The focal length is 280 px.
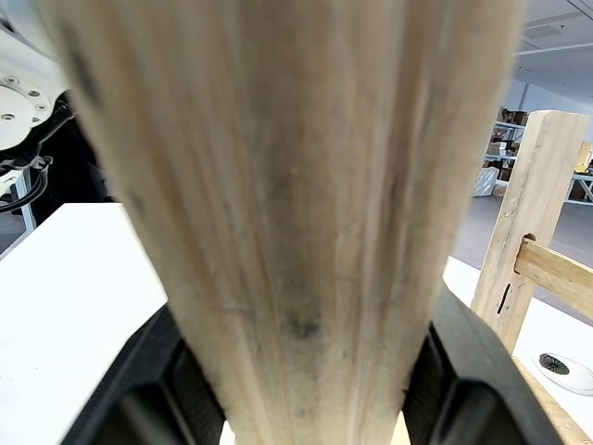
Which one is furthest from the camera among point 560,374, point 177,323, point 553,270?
point 560,374

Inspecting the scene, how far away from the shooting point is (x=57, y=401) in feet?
0.718

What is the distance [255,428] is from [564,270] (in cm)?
22.5

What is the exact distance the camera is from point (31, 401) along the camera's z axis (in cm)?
21.6

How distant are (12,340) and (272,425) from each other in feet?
1.148

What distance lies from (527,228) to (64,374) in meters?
0.403

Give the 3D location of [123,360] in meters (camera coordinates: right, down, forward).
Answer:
(-0.038, 0.026, 0.059)

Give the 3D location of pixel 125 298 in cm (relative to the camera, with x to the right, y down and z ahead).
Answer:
(-22.4, 7.6, 35.2)

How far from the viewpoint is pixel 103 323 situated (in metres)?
0.308

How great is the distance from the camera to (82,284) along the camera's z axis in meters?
0.372

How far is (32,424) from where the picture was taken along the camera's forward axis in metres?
0.200

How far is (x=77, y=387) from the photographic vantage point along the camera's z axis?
232 mm

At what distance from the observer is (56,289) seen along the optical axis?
355 millimetres

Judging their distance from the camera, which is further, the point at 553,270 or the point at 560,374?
the point at 560,374

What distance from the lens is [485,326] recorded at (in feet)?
0.202

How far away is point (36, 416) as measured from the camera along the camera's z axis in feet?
0.675

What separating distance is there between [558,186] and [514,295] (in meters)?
0.090

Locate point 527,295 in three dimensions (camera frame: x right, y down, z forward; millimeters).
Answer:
(184, 49, 234)

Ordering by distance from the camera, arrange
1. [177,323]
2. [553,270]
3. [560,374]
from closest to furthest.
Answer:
1. [177,323]
2. [553,270]
3. [560,374]

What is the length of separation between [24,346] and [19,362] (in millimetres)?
24

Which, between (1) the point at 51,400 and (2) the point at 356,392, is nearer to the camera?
(2) the point at 356,392

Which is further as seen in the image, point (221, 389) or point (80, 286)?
point (80, 286)

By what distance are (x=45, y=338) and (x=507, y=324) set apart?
433 mm
